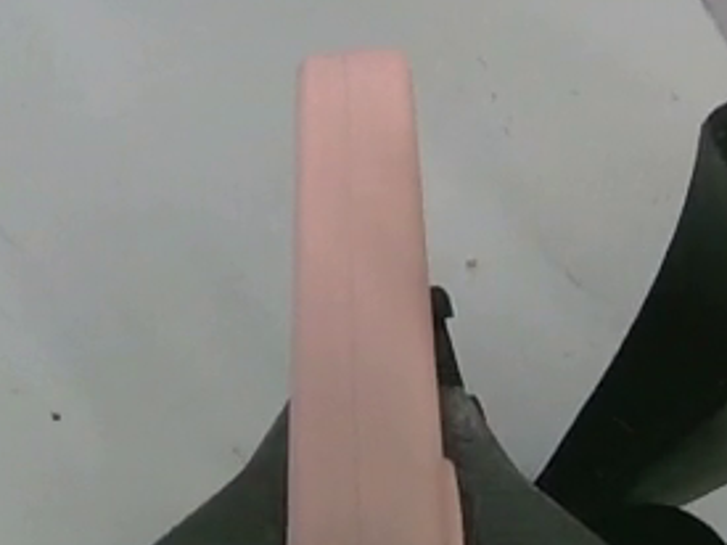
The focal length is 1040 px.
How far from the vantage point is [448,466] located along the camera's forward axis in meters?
0.086

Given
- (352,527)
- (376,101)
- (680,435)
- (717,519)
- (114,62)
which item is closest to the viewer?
(352,527)

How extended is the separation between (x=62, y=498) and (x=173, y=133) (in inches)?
5.47

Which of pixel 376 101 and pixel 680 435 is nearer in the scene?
pixel 376 101

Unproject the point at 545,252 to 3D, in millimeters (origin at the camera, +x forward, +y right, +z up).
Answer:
(374, 66, 7)

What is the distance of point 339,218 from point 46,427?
276 mm

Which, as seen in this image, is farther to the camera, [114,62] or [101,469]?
[114,62]

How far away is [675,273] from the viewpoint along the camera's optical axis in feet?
0.449

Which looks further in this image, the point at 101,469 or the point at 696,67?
the point at 696,67

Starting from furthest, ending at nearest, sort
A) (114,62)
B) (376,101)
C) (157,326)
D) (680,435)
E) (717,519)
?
(114,62) → (157,326) → (717,519) → (680,435) → (376,101)

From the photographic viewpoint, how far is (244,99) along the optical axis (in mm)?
398

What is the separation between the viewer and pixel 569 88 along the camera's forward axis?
401 millimetres

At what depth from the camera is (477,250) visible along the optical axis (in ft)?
1.227

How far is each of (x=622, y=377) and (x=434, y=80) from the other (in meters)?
0.263

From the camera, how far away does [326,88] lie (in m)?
0.108

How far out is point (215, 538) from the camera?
90 millimetres

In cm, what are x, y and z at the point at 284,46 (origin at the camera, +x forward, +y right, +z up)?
(40.8, -3.1, 8.9)

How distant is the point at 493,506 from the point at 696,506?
26.8 cm

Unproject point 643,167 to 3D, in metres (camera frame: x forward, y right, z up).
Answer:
(0.387, 0.106, 0.040)

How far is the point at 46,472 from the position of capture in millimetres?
342

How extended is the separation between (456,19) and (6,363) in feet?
0.704

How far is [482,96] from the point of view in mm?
399

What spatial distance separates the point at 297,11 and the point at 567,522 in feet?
1.144
